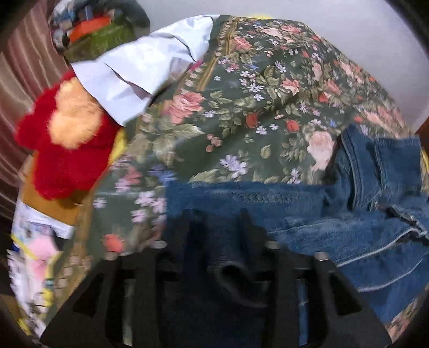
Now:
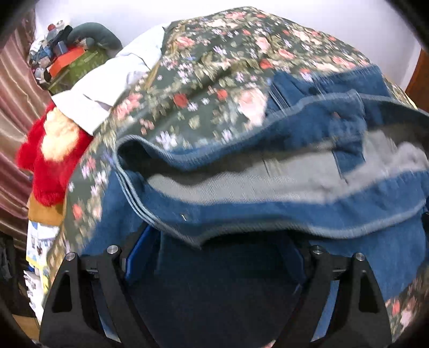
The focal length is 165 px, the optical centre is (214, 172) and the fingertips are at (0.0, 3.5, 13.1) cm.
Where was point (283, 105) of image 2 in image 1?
[353, 164]
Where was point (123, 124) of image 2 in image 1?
[183, 132]
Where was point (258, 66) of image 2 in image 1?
[317, 98]
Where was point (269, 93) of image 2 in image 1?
[342, 144]
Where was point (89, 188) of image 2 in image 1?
[130, 214]
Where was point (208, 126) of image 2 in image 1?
[278, 160]
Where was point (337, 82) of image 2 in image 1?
[389, 147]
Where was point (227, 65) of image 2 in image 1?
[296, 91]
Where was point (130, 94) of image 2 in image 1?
[181, 89]
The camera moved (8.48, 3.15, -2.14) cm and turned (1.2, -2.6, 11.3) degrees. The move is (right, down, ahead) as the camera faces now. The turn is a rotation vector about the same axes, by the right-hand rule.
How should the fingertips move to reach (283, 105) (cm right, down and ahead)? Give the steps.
Same point in image 1: (353, 164)
Lens distortion: too large to triangulate
Estimated depth ≈ 14.8 cm
Right of the camera ≈ 7.0 cm
Down from the camera ≈ -6.8 cm
Offset = (right, down, depth) − fingertips = (7.0, -6.8, 14.8) − (0.0, 3.5, 13.1) = (7.0, -10.3, 1.7) cm
Would closing now pinch that exact spot? no
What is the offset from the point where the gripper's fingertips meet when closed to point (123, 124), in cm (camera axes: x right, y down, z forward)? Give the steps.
Same point in image 1: (183, 132)
Lens distortion: too large to triangulate
Estimated depth ≈ 17.8 cm
Right of the camera ≈ -11.5 cm
Down from the camera ≈ -6.1 cm
Offset = (right, down, depth) − fingertips = (-11.5, -6.1, 17.8) − (0.0, 3.5, 13.1) = (-11.5, -9.6, 4.7) cm
Would closing now pinch that exact spot? no
